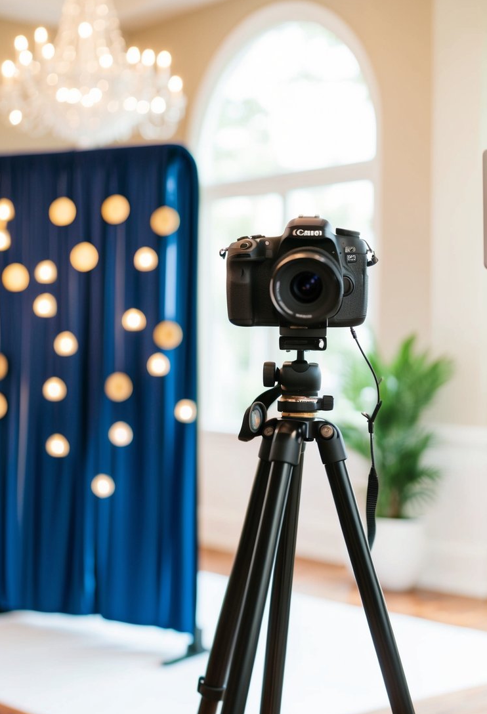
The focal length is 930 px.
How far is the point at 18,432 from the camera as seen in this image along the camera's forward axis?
341 cm

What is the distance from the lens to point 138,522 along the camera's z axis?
10.4 feet

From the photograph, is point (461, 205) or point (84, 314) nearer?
point (84, 314)

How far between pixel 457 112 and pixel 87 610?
8.50 ft

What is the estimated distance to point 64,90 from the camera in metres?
4.36

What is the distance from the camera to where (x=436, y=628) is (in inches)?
138

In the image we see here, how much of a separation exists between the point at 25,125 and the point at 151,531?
325 cm

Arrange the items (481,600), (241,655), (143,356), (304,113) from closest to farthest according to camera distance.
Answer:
1. (241,655)
2. (143,356)
3. (481,600)
4. (304,113)

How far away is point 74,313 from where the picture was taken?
3.31m

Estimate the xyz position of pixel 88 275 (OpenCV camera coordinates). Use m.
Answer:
(-0.55, -0.29, 3.28)

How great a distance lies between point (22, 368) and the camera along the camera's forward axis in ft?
11.2

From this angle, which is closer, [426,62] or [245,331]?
[426,62]

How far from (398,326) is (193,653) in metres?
1.90

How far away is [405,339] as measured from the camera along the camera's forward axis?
415 centimetres

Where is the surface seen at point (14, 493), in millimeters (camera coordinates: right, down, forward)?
(-839, 502, 3406)

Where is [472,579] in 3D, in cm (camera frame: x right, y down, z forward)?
(99, 97, 401)

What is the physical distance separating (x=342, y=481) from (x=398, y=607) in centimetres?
218

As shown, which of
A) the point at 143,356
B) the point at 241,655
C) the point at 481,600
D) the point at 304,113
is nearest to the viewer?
the point at 241,655

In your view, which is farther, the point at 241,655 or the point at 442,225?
the point at 442,225

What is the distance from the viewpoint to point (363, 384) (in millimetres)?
4056

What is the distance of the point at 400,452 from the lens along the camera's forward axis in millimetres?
4007

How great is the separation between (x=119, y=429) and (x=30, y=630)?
2.71 feet

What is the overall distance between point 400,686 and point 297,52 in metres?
3.85
